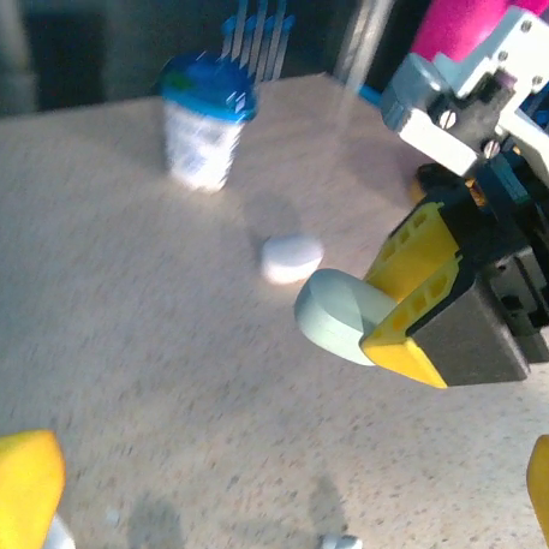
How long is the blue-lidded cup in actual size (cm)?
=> Based on the photo, the length of the blue-lidded cup is estimated at 13.2 centimetres.
